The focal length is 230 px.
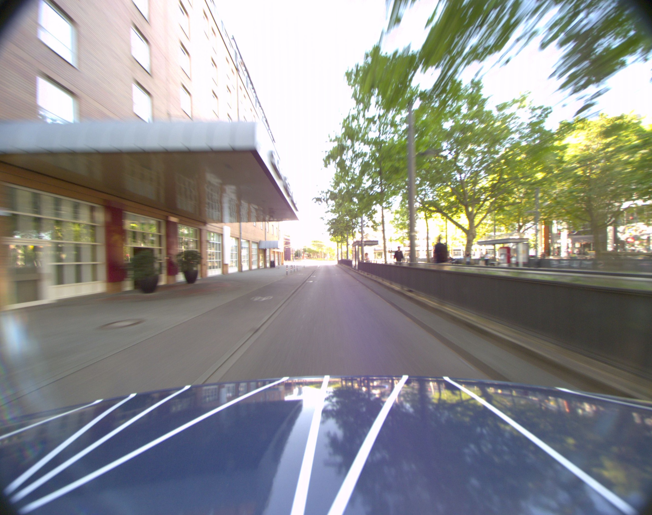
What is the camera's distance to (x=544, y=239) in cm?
6289

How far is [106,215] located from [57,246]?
201 centimetres

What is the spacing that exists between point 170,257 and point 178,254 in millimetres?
753

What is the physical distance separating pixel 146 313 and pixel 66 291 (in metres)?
4.12

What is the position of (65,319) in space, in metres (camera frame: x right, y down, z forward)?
(-7.23, 1.73, 6.48)

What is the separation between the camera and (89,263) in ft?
31.9

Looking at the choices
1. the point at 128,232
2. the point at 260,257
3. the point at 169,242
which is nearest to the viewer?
the point at 128,232

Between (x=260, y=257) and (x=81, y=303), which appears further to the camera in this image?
(x=260, y=257)

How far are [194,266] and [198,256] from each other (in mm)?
718

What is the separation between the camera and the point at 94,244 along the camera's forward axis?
986cm

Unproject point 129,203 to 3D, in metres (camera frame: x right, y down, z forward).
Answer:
(-9.30, -2.54, 11.06)

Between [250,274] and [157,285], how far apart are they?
1190cm

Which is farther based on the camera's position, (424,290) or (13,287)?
(13,287)

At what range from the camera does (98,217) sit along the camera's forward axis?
9.80 m

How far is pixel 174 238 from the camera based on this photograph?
14.1m

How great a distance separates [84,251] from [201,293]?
4.47 meters

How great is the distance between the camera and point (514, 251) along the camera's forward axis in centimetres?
1967

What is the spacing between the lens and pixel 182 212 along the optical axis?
43.5 feet

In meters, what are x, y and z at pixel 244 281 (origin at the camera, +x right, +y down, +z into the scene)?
(-5.79, 1.70, 16.48)

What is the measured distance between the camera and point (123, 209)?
35.0 feet

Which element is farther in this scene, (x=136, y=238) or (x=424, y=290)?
(x=136, y=238)

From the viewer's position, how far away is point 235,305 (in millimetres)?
8339

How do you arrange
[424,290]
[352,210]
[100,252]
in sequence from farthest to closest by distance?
[352,210], [100,252], [424,290]
